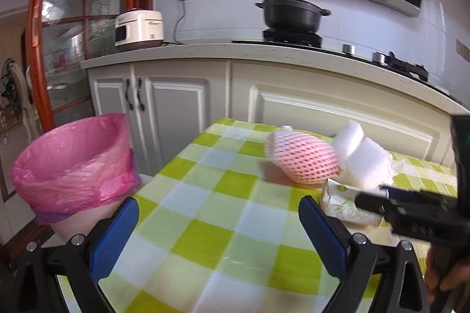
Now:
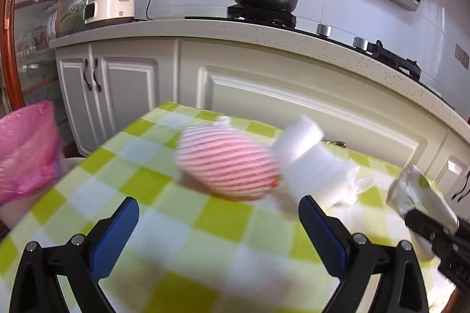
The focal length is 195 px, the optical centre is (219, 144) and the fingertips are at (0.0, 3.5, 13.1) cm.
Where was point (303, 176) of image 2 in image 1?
[359, 164]
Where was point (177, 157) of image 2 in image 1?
[274, 155]
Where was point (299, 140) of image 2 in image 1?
[350, 138]
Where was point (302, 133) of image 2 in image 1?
[351, 133]
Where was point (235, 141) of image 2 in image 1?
[312, 140]
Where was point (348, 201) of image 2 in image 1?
[388, 182]
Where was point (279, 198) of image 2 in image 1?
[343, 183]
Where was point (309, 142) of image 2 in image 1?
[357, 139]
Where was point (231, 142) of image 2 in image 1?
[310, 141]
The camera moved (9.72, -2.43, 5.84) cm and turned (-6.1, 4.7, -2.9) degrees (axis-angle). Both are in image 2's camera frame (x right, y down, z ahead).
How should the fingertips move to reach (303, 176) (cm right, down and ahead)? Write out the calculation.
Same point in image 1: (359, 164)
Lens distortion: too large to triangulate
Depth by eye ≈ 19.2 cm
Right of the camera ≈ 8.9 cm
Down from the camera ≈ 3.5 cm
From the fingertips = (right, down, depth) - fingertips = (8.9, 3.5, 19.2) - (0.0, 3.5, 13.1) = (8.9, 0.0, 6.1) cm
Between the fingers? no
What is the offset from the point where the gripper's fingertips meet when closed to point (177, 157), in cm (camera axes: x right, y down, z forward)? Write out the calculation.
Same point in image 1: (274, 155)
Lens distortion: small
With the camera's turn undone = (274, 155) rotated by (6.1, -4.7, 2.9) degrees = (257, 137)
Disparity in x = 257 - 177 = 80 px
Pixels from centre = 257 - 219 = 38 px
Depth = (focal length * move right - pixels from centre * move ahead) / disparity = (195 * 9.72 - 38 * 5.84) / 80 = (1895.4 - 221.92) / 80 = 1673.48 / 80 = 20.9 cm
Right of the camera = (x - centre x) * depth / focal length = (177 - 219) * 20.9 / 195 = -4.5 cm
Down from the camera = (y - centre y) * depth / focal length = (157 - 144) * 20.9 / 195 = 1.4 cm
From the fingertips = (right, down, depth) - fingertips = (-4.5, 1.4, 20.9) - (0.0, 3.5, 13.1) = (-4.5, -2.1, 7.8) cm
Between the fingers? no
